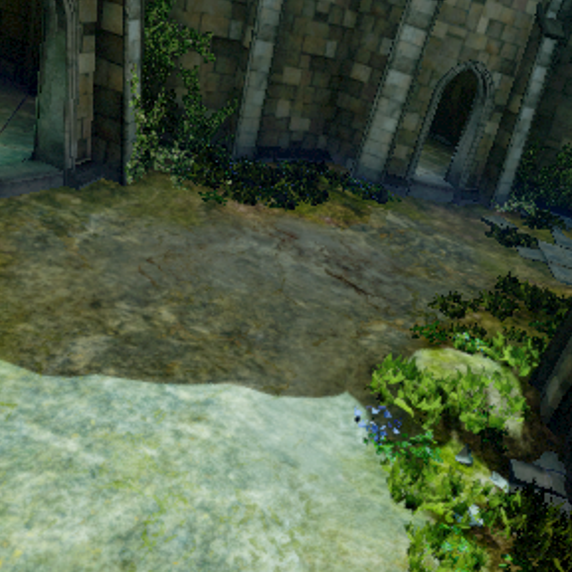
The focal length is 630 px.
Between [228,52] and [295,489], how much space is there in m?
12.0

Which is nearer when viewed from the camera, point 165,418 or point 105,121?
point 165,418

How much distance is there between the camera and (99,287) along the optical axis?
1013 cm

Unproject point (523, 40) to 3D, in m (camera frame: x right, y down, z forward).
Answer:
(6.99, -7.19, 17.82)

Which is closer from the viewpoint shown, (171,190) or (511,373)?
(511,373)

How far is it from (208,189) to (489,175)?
9.50 metres

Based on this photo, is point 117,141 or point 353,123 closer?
point 117,141

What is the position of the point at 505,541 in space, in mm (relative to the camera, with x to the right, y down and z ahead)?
(2546, 2941, 7040)

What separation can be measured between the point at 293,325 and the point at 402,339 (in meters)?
1.82

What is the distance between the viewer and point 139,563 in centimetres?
573

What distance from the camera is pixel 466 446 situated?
28.4 ft

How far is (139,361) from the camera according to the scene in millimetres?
8685

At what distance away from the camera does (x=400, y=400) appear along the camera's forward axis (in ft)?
28.3

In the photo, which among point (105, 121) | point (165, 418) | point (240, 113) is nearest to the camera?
point (165, 418)

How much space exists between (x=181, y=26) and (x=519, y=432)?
11.6 metres

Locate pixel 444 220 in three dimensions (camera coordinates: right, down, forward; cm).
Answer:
(460, -188, 1778)

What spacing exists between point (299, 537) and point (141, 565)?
1.51m

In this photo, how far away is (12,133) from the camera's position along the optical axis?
48.6 ft

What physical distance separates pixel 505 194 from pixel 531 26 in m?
5.01

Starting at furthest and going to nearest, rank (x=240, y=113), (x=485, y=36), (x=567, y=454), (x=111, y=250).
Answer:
(x=485, y=36) → (x=240, y=113) → (x=111, y=250) → (x=567, y=454)

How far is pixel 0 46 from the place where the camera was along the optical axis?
1783 cm

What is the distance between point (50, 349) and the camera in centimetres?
858

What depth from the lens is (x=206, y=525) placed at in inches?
244
